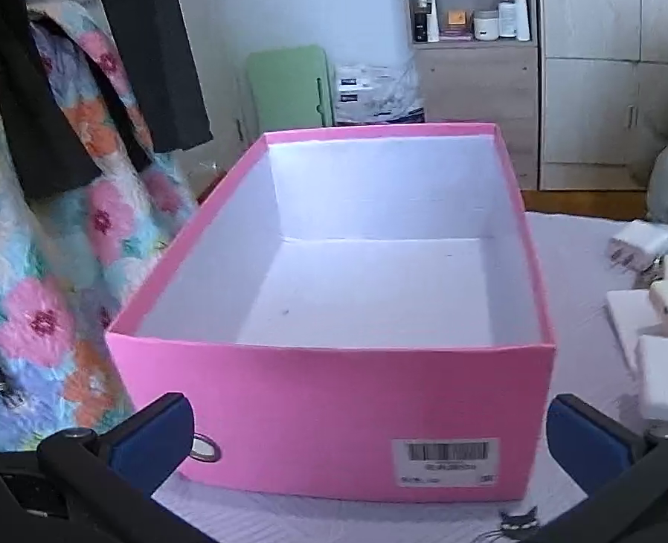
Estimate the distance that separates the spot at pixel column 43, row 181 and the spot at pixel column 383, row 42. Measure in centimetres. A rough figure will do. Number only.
175
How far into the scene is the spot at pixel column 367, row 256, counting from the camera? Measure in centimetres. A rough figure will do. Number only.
49
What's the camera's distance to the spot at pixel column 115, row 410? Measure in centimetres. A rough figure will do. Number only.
98
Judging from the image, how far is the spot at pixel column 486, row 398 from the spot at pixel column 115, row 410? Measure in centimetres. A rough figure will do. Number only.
93
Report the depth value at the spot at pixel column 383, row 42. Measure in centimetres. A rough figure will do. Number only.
224
